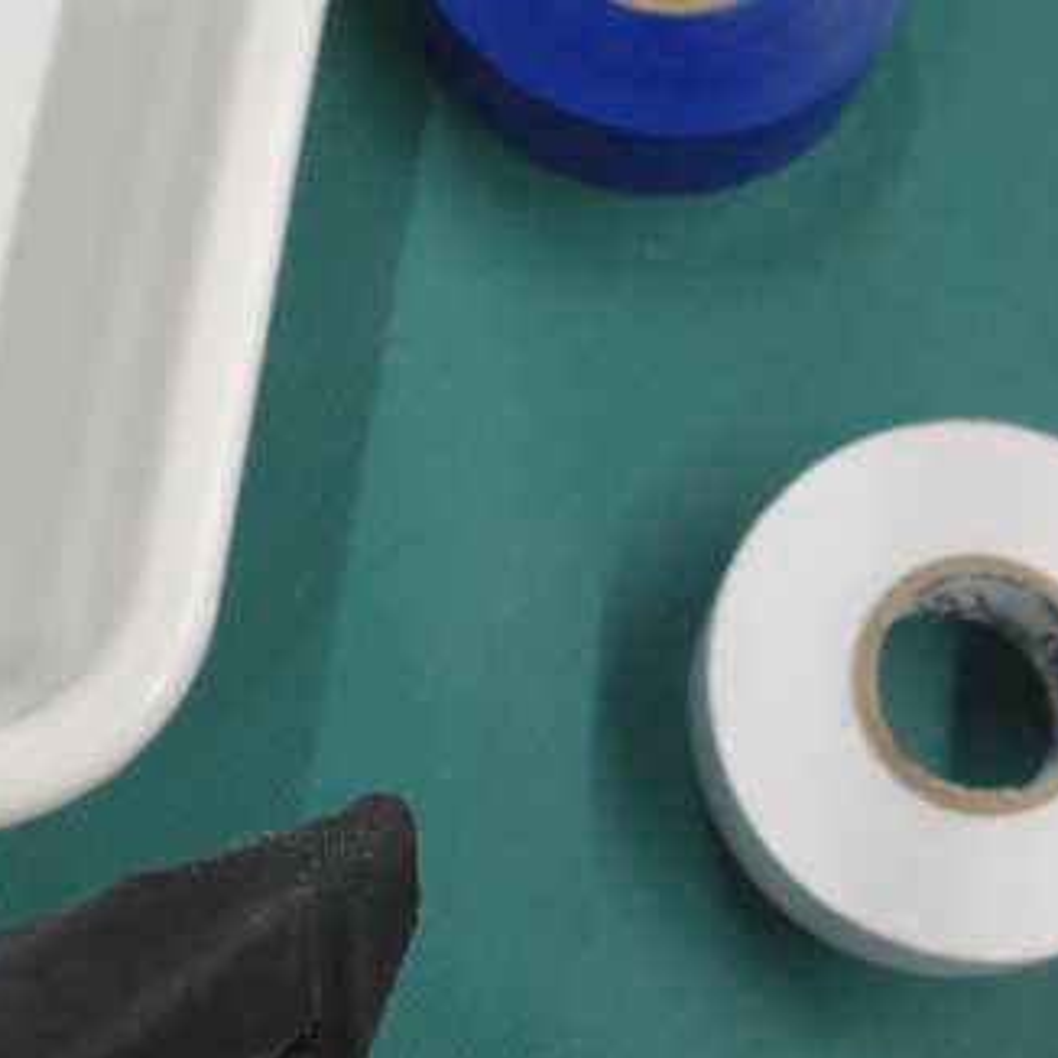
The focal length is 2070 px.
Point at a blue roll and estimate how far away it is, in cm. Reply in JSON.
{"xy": [631, 95], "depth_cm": 28.9}
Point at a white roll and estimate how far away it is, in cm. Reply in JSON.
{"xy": [984, 520], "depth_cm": 28.4}
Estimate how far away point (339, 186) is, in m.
0.30
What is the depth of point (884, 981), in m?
0.29
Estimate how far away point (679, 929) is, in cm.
28.3
